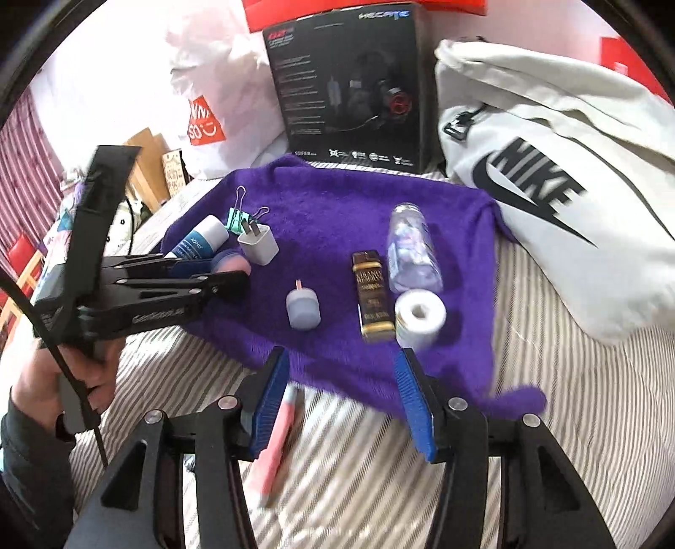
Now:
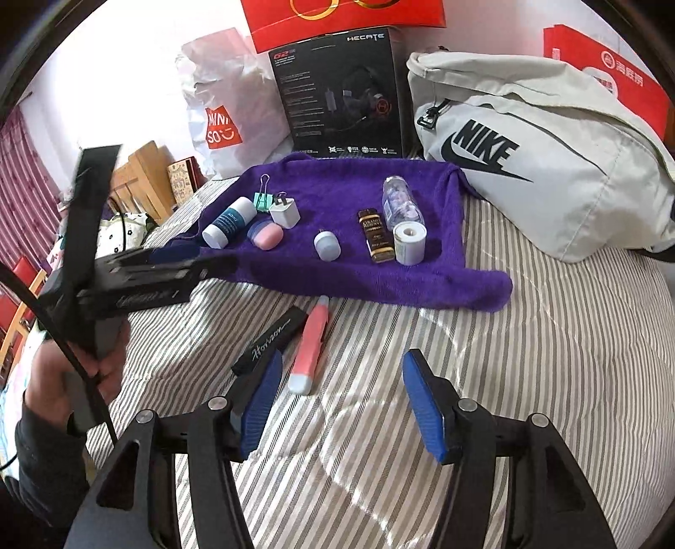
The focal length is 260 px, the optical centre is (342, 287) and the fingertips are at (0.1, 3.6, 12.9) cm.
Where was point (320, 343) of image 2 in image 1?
[281, 452]
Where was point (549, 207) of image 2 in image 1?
[609, 285]
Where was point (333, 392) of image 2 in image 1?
[291, 513]
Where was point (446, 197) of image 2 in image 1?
[475, 244]
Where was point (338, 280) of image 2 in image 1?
[312, 366]
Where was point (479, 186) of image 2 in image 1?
[517, 229]
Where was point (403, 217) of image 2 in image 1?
[413, 272]
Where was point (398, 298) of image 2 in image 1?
[391, 403]
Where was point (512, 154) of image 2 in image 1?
[574, 199]
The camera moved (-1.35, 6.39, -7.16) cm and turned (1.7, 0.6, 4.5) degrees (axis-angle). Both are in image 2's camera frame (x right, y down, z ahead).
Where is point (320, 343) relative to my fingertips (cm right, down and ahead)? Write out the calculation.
Match in image 1: (281, 452)
Lens distortion: too large to triangulate
Depth by eye ≈ 19.9 cm
Right of the camera = (x - centre x) · depth / focal length = (320 - 342) · 19.9 / 260 = -1.7 cm
Down from the camera = (y - centre y) · depth / focal length = (343 - 287) · 19.9 / 260 = 4.3 cm
From the fingertips = (right, down, depth) - fingertips = (-1.7, 4.3, 19.9) - (0.1, 3.6, 12.9) = (-1.8, 0.7, 7.0) cm
Between the fingers? no
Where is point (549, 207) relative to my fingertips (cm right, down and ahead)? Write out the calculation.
Match in image 1: (609, 285)
Lens distortion: too large to triangulate
Depth by eye ≈ 18.4 cm
Right of the camera ≈ 20.2 cm
Down from the camera ≈ -7.7 cm
From the fingertips = (right, down, depth) - fingertips = (20.2, -7.7, 18.4) - (0.1, 3.6, 12.9) = (20.1, -11.3, 5.5) cm
Between the fingers? no
